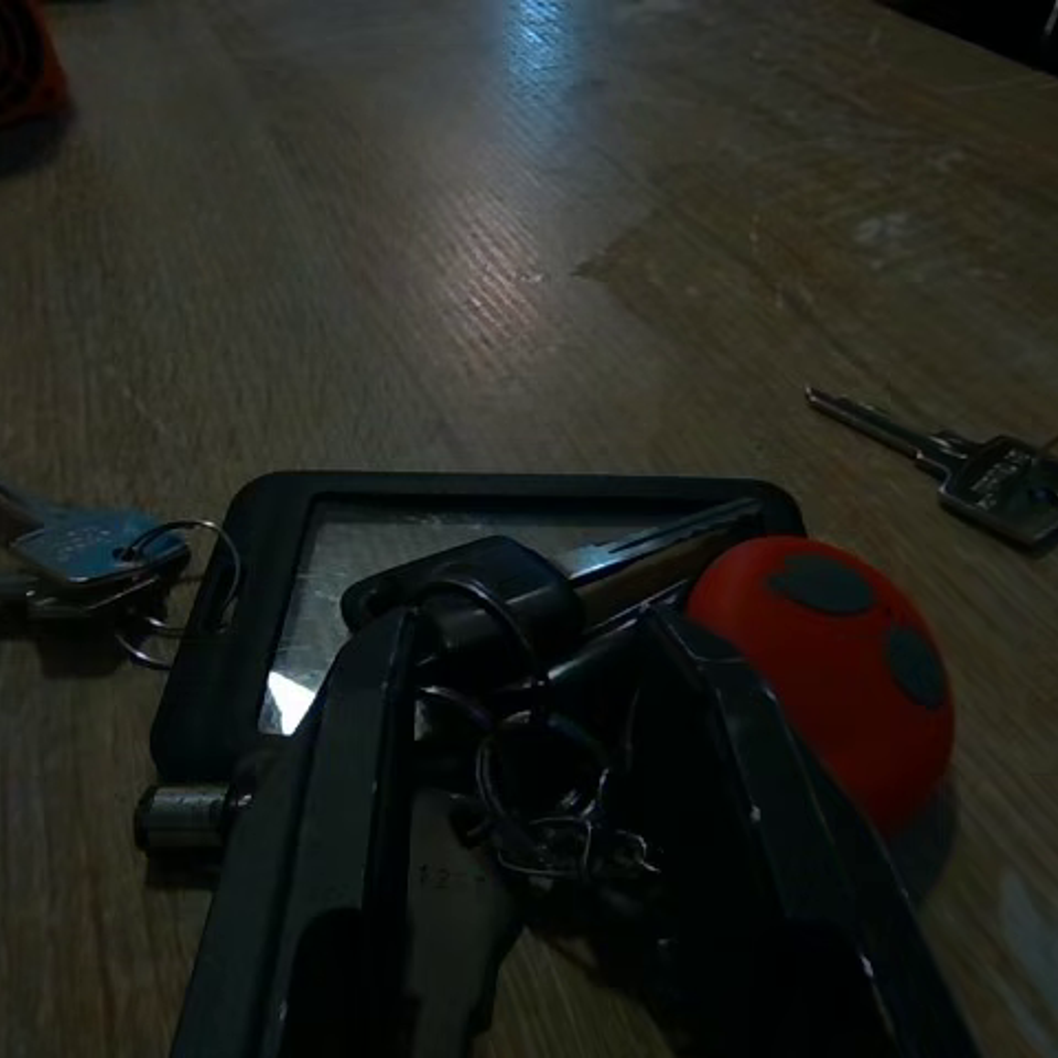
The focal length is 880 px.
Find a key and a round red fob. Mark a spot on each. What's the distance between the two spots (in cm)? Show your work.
Key: at (1023, 494), depth ≈ 17.6 cm
Round red fob: at (847, 655), depth ≈ 11.5 cm
Gap in the image plane ≈ 6.7 cm
Depth gap = 17.6 − 11.5 = 6.1 cm
Straight-line distance = √(gap in the image plane² + depth gap²) = √(6.7² + 6.1²) = 9.1 cm
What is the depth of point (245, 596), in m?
0.158
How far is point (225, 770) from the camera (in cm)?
13.4
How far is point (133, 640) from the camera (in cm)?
15.7
